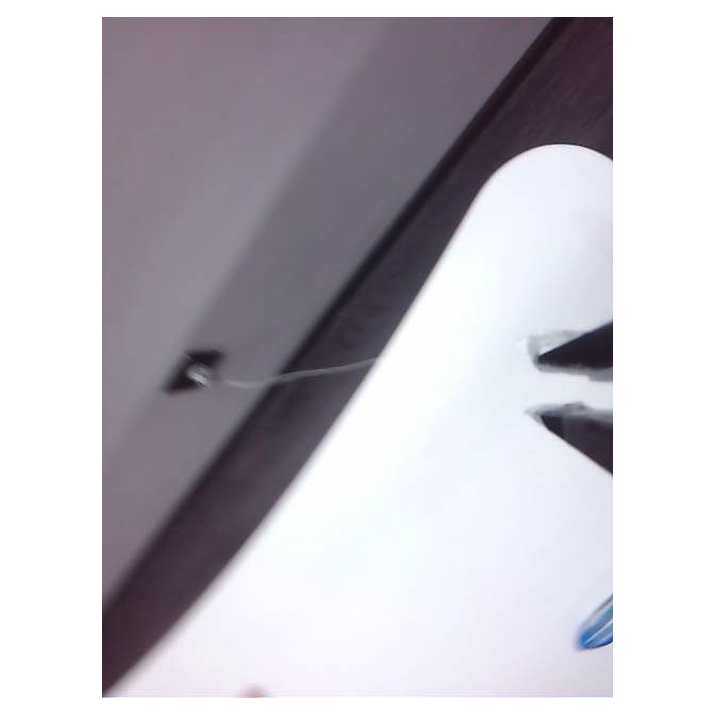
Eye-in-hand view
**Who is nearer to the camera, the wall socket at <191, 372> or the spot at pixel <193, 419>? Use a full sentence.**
Depth-wise, of the wall socket at <191, 372> and the spot at pixel <193, 419>, the nearer is the wall socket at <191, 372>.

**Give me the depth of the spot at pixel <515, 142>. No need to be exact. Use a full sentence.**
In camera coordinates, the spot at pixel <515, 142> has a depth of 982 mm.

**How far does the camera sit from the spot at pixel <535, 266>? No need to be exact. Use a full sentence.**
The spot at pixel <535, 266> lies at roughly 306 mm from the camera.

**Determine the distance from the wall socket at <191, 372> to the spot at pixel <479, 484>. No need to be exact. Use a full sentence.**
A straight line from the wall socket at <191, 372> to the spot at pixel <479, 484> would be 619 mm long.

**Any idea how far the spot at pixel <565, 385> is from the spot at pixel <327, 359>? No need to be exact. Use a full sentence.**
As the crow flies, the spot at pixel <565, 385> to the spot at pixel <327, 359> is 886 mm.

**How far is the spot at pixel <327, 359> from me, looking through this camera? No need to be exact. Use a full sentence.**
Seen from the camera, the spot at pixel <327, 359> lies at a depth of 1163 mm.

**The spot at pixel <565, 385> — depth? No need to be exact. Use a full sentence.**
Looking through the camera, the spot at pixel <565, 385> is about 300 mm away.

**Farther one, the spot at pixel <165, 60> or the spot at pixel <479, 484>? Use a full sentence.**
Looking at the spot at pixel <165, 60> and the spot at pixel <479, 484>, the one further back is the spot at pixel <165, 60>.

